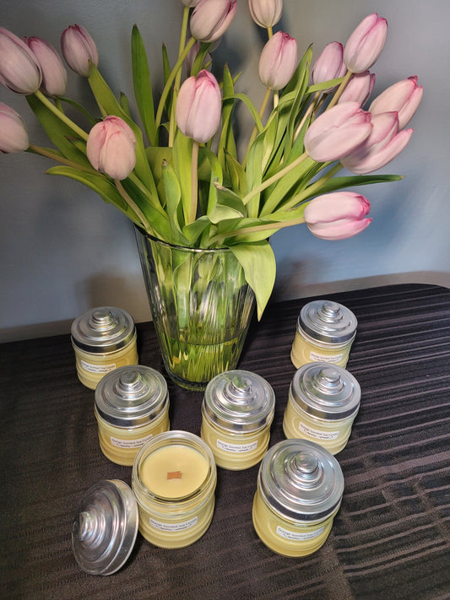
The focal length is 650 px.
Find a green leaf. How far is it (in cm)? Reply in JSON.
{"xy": [143, 85], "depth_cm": 55.7}
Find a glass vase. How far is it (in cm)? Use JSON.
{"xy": [195, 308], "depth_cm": 58.4}
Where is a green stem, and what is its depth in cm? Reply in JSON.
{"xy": [180, 72], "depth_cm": 54.9}
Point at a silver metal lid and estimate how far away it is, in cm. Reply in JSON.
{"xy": [105, 527], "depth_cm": 50.3}
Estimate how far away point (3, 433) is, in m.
0.615
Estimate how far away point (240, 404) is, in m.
0.571
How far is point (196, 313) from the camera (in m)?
0.588
